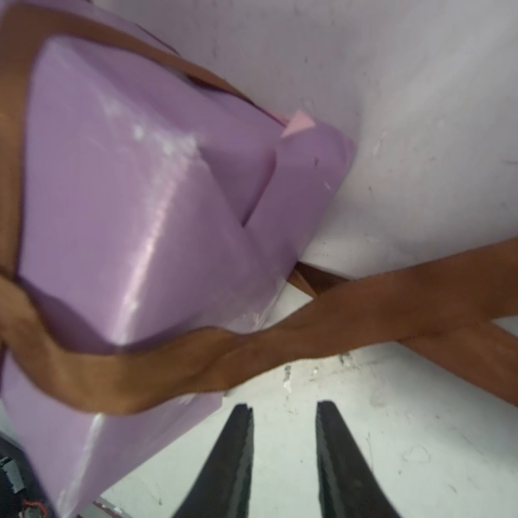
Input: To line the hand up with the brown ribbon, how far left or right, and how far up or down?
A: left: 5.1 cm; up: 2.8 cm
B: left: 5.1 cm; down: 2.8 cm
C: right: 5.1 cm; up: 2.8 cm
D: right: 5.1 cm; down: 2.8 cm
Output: C
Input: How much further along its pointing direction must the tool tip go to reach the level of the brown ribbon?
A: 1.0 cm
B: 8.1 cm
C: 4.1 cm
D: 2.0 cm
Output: D
